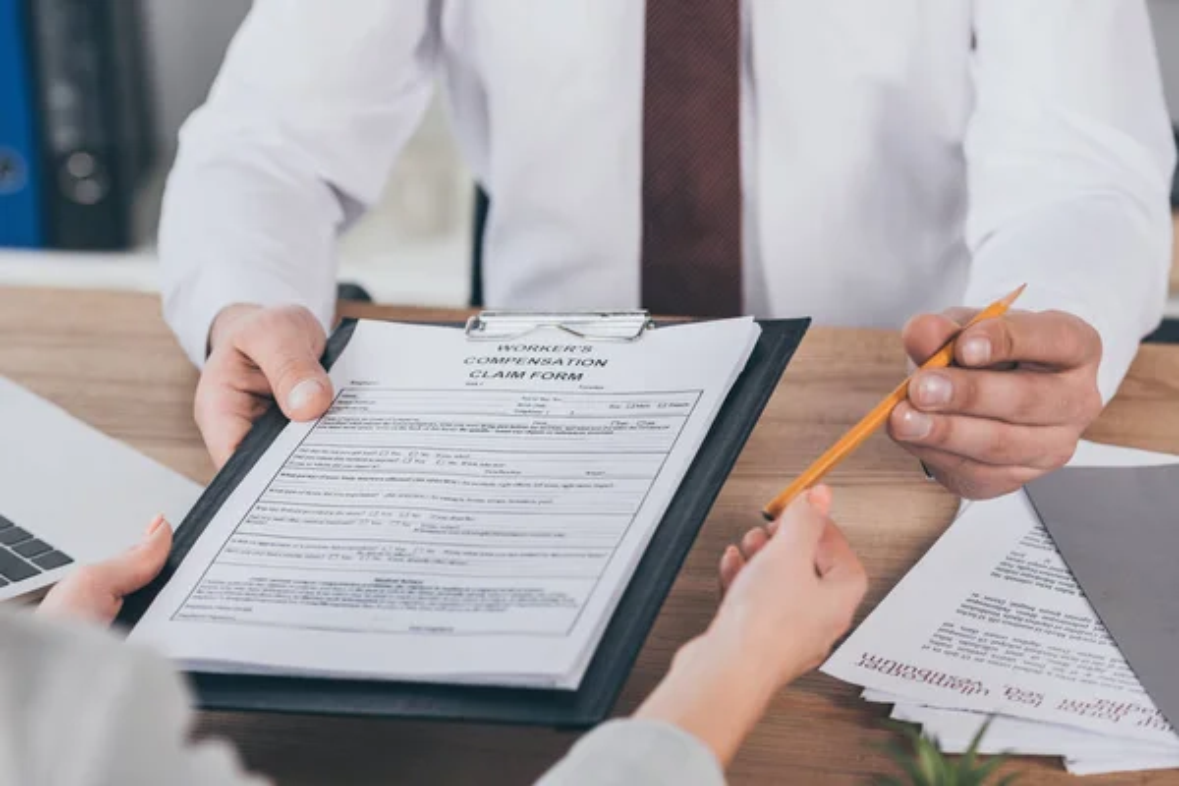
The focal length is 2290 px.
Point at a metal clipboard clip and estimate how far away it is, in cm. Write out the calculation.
Pixel: (561, 323)
Endpoints: (466, 325), (653, 325)
Size in pixels = 653 − 466 = 187 px
True size ≈ 9.8 cm
Distance from the camera = focal length × true size ÷ size in pixels = 2290 × 9.8 ÷ 187 = 120.0 cm
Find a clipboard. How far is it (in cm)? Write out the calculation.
Pixel: (623, 617)
Endpoints: (199, 706), (806, 329)
Size in pixels = √((806 − 199)² + (706 − 329)²) = 715 px
True size ≈ 30.9 cm
Distance from the camera = focal length × true size ÷ size in pixels = 2290 × 30.9 ÷ 715 = 99.0 cm
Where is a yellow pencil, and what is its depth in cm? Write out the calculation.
Pixel: (877, 415)
Endpoints: (765, 515), (1024, 285)
Size in pixels = √((1024 − 765)² + (515 − 285)²) = 346 px
True size ≈ 16.5 cm
Distance from the camera = focal length × true size ÷ size in pixels = 2290 × 16.5 ÷ 346 = 109.2 cm
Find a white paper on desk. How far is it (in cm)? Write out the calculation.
Pixel: (450, 507)
Endpoints: (132, 637), (751, 348)
Size in pixels = √((751 − 132)² + (637 − 348)²) = 683 px
True size ≈ 31.8 cm
Distance from the camera = focal length × true size ÷ size in pixels = 2290 × 31.8 ÷ 683 = 106.6 cm
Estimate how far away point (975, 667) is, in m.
1.059
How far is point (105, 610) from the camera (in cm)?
104.0
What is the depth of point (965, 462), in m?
1.173
